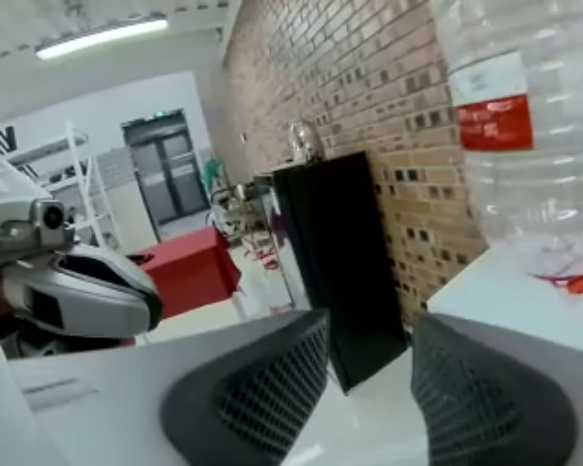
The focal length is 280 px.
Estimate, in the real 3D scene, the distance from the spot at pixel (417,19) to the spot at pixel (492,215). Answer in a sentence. Measured in 3D, the distance from the spot at pixel (417,19) to the spot at pixel (492,215) is 65.4 cm.
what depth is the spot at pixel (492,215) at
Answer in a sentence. The range from the camera to the spot at pixel (492,215) is 29.8 cm.
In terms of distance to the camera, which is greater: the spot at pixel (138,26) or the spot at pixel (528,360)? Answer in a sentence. Measured from the camera, the farther of the spot at pixel (138,26) and the spot at pixel (528,360) is the spot at pixel (138,26).
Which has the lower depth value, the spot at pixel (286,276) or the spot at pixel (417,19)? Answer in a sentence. Of the spot at pixel (286,276) and the spot at pixel (417,19), nearest the camera position is the spot at pixel (417,19).
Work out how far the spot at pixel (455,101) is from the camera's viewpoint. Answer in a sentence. The z-distance from the camera to the spot at pixel (455,101) is 26.9 cm.
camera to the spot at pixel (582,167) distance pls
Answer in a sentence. Relative to the camera, the spot at pixel (582,167) sits at a depth of 16.8 cm.
